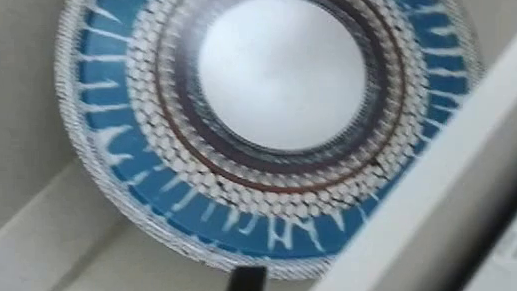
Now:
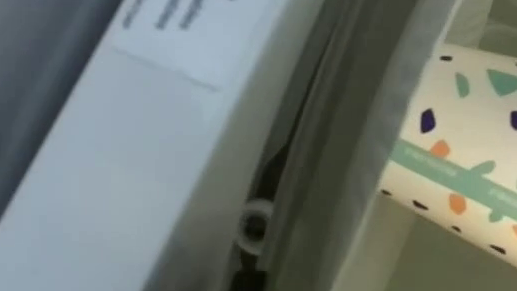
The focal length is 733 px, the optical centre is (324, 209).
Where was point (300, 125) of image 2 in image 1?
out of view
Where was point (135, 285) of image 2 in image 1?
out of view
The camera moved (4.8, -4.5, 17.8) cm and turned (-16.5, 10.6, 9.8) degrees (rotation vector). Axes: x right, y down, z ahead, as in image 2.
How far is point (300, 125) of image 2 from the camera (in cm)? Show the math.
Match in image 1: out of view, so can't triangulate
Depth by eye ~ 17.5 cm
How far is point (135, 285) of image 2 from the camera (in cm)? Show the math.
Match in image 1: out of view, so can't triangulate
Depth by eye ~ 12.6 cm
